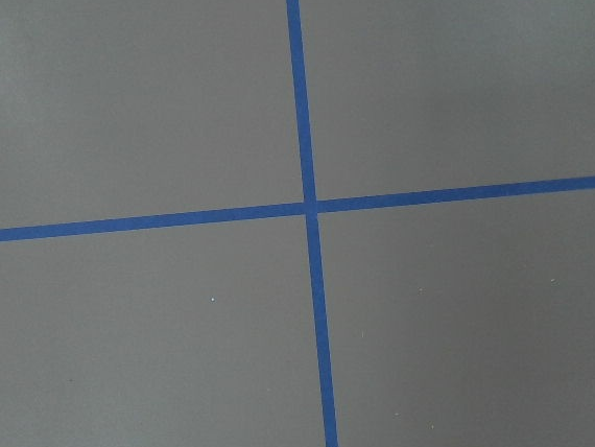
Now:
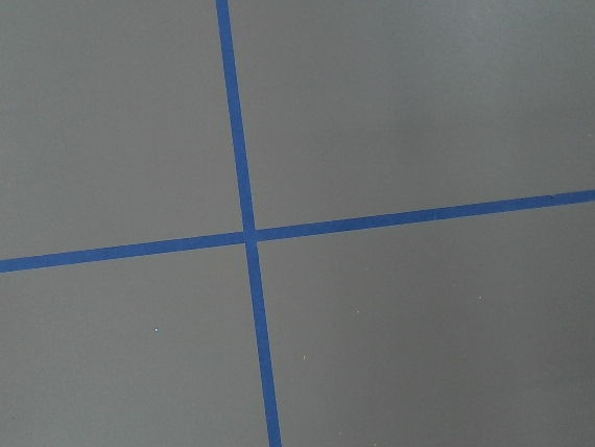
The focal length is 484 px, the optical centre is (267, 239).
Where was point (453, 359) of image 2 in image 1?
[519, 343]
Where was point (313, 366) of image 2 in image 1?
[371, 343]
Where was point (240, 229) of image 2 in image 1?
[300, 199]
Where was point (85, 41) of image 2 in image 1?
[147, 1]
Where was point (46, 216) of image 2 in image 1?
[106, 181]
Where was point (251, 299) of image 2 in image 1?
[309, 272]
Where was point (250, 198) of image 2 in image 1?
[311, 168]
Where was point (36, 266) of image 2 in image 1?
[95, 231]
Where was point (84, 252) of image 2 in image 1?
[142, 218]
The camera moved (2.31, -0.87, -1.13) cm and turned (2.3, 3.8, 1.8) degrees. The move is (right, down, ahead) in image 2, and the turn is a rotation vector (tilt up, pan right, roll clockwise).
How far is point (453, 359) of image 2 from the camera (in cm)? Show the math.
Match in image 1: (519, 343)
Lens distortion: small
With the camera's turn undone = (519, 343) rotated by (-2.3, -3.8, -1.8) degrees = (485, 353)
Disparity in x = 485 − 453 = 32 px
Pixels from centre = 485 − 267 = 218 px
Depth = (focal length × move right − pixels from centre × move ahead) ÷ disparity = (484 × 2.31 − 218 × (-1.13)) ÷ 32 = (1118.04 − (-246.34)) ÷ 32 = 1364.38 ÷ 32 = 42.6 cm
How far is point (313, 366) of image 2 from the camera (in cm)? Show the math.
Match in image 1: (371, 343)
Lens distortion: small
With the camera's turn undone = (371, 343) rotated by (-2.3, -3.8, -1.8) degrees = (342, 359)
Disparity in x = 342 − 313 = 29 px
Pixels from centre = 342 − 267 = 75 px
Depth = (focal length × move right − pixels from centre × move ahead) ÷ disparity = (484 × 2.31 − 75 × (-1.13)) ÷ 29 = (1118.04 − (-84.75)) ÷ 29 = 1202.79 ÷ 29 = 41.5 cm
